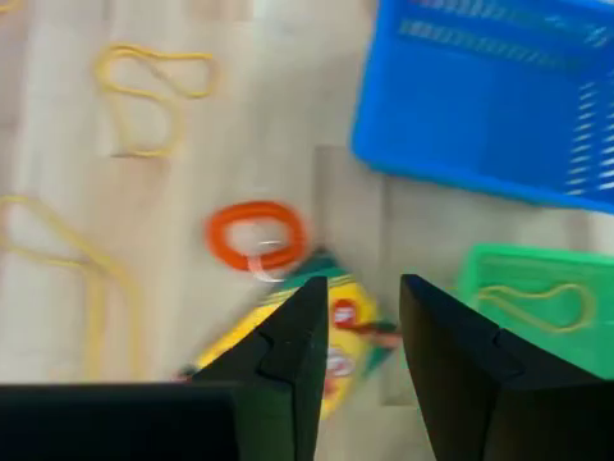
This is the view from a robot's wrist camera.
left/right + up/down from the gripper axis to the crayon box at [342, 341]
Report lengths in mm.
6 left; 87 down

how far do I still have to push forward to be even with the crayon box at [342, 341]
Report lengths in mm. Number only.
105

